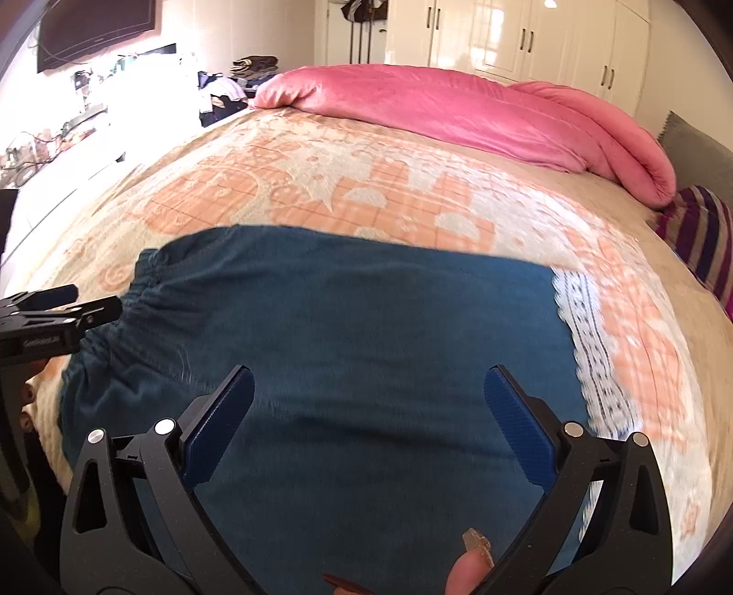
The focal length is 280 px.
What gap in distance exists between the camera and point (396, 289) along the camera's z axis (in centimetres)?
24.4

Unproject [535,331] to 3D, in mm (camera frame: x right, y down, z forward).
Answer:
(158, 37, 228)

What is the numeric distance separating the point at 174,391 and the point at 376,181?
1.230 feet

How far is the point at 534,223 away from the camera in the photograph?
370 mm

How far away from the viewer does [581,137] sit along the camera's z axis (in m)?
0.607

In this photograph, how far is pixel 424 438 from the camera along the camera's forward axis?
159mm

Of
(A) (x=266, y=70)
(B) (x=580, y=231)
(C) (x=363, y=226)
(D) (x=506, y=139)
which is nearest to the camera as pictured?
(C) (x=363, y=226)

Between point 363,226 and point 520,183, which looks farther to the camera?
point 520,183

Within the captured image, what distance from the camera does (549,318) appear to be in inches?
9.50

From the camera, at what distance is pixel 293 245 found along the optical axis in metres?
0.260

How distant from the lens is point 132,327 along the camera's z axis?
0.183 metres

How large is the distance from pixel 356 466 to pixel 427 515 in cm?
5.4

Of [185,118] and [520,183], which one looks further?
[185,118]

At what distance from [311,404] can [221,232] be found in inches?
7.76

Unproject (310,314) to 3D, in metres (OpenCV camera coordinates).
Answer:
(-0.045, 0.017, 0.219)

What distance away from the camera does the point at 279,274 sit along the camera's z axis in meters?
0.238

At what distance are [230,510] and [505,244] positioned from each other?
383mm

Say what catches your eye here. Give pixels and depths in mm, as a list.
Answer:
- teal pants (348, 330): 214 mm
